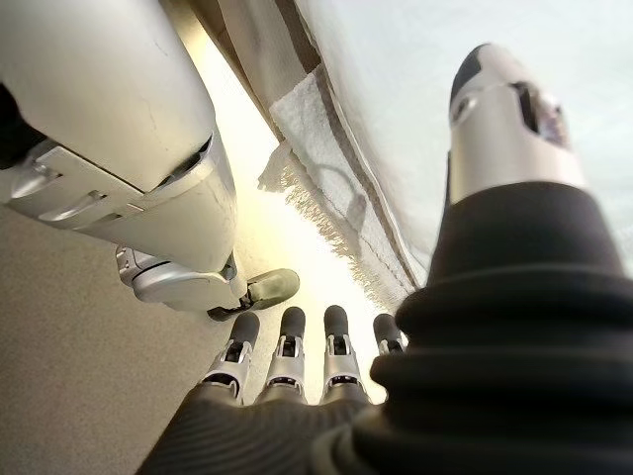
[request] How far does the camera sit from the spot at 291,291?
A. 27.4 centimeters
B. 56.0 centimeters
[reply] B
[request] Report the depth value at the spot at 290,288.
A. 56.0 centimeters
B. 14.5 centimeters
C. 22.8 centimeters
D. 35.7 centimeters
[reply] A
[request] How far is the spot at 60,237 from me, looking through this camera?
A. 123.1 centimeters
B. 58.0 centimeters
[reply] B
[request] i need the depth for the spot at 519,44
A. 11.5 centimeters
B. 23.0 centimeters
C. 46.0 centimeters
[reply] B
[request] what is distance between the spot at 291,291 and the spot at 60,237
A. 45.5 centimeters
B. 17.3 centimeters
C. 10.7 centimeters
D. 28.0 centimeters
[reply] A
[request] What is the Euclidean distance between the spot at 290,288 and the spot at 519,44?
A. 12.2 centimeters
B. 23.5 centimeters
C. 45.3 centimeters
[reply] C
